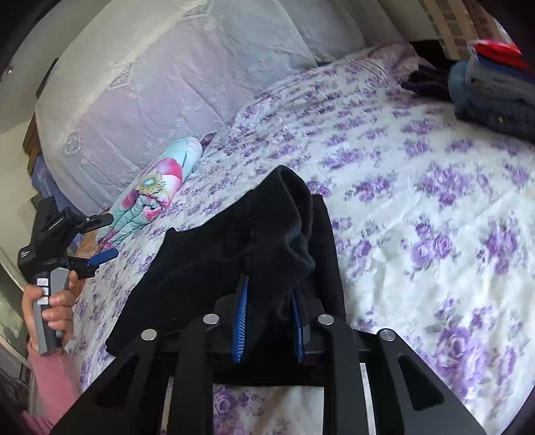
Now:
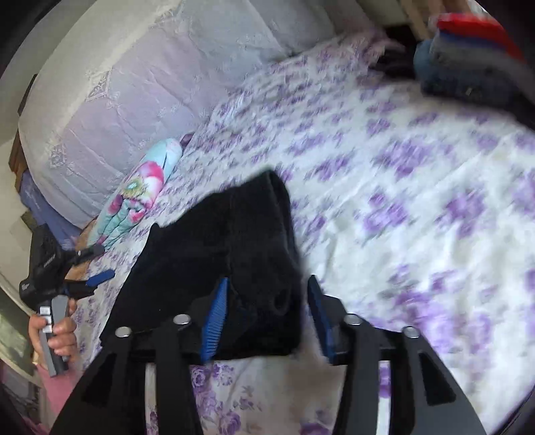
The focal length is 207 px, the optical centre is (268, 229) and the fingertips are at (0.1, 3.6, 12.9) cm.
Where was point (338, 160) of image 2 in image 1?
[379, 182]
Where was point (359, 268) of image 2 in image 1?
[408, 301]
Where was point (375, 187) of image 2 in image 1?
[419, 215]
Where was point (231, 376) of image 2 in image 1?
[262, 407]
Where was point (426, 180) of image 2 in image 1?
[467, 212]
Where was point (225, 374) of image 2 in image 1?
[256, 404]
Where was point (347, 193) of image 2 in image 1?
[392, 219]
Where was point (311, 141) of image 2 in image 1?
[346, 156]
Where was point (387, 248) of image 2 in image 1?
[435, 281]
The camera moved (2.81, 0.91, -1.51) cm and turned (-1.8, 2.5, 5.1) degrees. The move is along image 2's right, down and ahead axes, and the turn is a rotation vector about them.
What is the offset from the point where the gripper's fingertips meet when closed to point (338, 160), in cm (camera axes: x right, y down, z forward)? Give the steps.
In image 1: (379, 182)
Lens distortion: too large to triangulate
Depth ≈ 21.8 cm
Right of the camera ≈ 8.1 cm
Down from the camera ≈ -7.8 cm
Offset = (right, down, depth) - fingertips = (8.1, -7.8, 21.8) - (0.1, 3.6, 12.9) = (8.0, -11.4, 8.9) cm
Would closing now pinch that exact spot? no
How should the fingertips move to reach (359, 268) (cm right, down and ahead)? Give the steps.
In image 1: (408, 301)
Lens distortion: too large to triangulate
Depth ≈ 12.3 cm
Right of the camera ≈ 5.9 cm
Down from the camera ≈ 2.6 cm
Offset = (right, down, depth) - fingertips = (5.9, 2.6, 12.3) - (0.1, 3.6, 12.9) = (5.8, -1.0, -0.6) cm
Would closing now pinch that exact spot? no
